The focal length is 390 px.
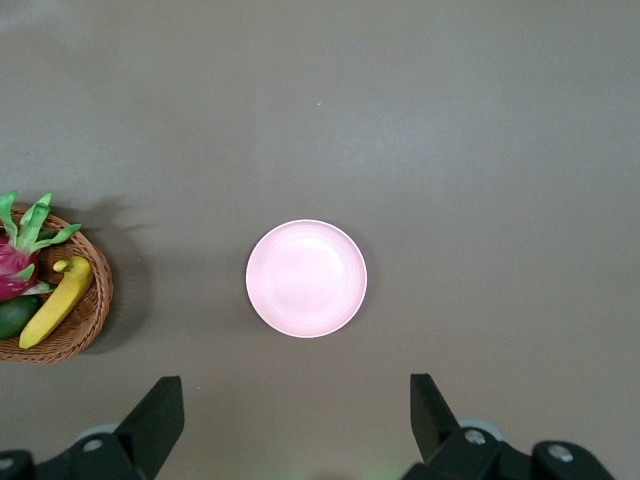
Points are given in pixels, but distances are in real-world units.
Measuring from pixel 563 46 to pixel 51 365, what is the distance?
101.7 cm

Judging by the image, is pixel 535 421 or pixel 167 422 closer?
pixel 167 422

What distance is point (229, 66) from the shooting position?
0.615m

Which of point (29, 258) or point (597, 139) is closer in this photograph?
point (29, 258)

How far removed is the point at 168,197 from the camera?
64.2cm

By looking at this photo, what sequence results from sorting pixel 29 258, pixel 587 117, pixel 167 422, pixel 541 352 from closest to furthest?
pixel 167 422 → pixel 29 258 → pixel 587 117 → pixel 541 352

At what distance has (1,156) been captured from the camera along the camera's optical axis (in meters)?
0.634

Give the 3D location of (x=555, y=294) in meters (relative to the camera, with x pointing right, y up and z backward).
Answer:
(0.402, -0.091, -0.662)

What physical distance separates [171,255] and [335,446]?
0.450 metres

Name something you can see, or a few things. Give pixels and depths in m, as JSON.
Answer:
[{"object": "pink plate", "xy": [306, 278], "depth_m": 0.649}]

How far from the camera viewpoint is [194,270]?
2.157 feet

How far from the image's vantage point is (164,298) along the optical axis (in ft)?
2.180

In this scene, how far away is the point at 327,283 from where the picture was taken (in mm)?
650

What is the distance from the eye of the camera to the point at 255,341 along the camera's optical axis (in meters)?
0.675

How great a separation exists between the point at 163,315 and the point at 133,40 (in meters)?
0.453

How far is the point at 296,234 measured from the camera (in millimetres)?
639

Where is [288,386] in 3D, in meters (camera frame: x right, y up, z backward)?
(-0.060, -0.257, -0.685)

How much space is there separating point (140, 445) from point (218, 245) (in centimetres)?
55.3
